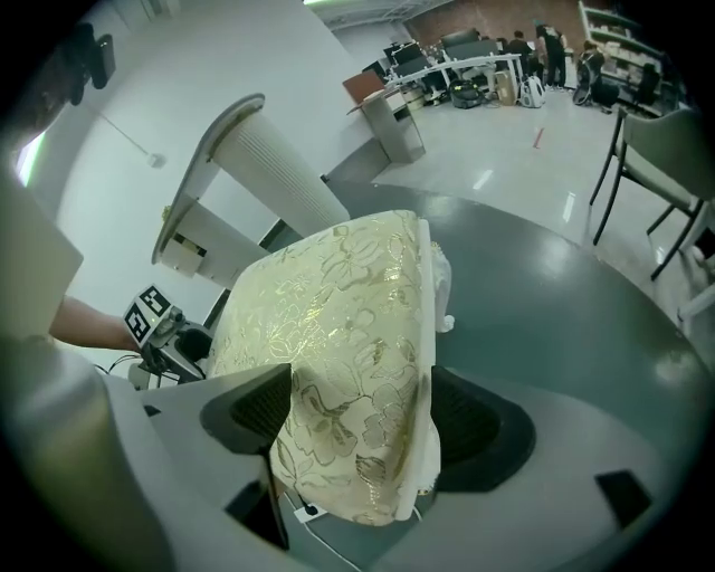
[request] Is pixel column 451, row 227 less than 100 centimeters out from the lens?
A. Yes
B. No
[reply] A
